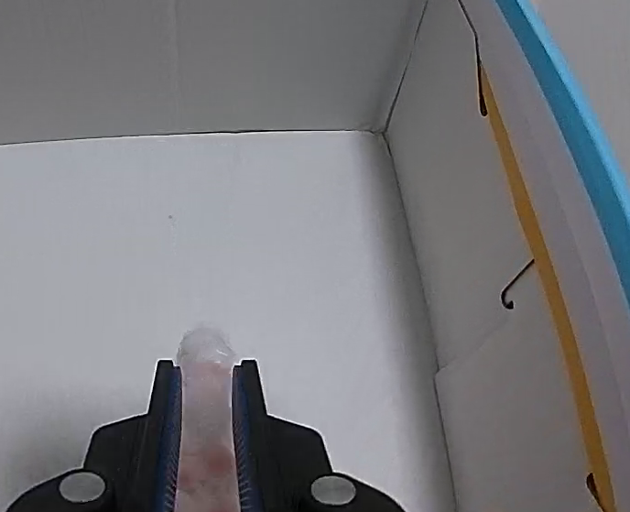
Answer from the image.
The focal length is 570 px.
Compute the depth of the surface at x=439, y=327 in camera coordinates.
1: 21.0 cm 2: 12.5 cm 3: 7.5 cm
1
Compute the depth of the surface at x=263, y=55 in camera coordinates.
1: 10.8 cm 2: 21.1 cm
2
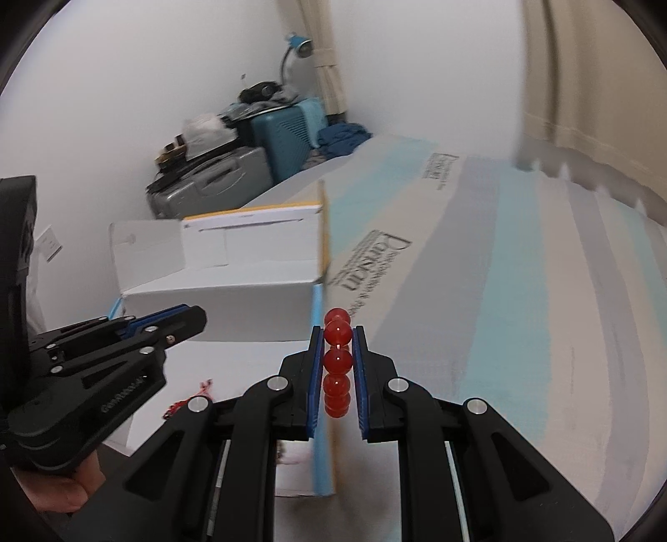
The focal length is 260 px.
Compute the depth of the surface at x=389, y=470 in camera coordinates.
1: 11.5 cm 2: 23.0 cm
2
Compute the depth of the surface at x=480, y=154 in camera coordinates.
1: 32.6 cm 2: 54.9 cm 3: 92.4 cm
3
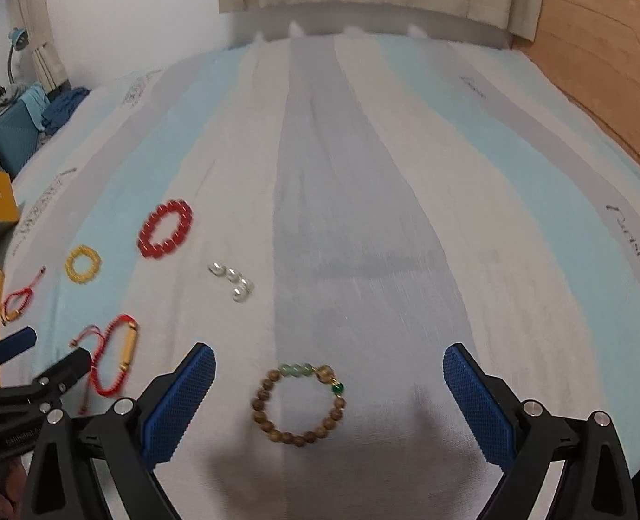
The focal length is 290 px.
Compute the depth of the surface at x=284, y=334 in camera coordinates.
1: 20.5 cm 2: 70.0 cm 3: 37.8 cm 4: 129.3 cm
1
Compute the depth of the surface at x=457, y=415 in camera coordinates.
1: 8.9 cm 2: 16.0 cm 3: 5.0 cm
2
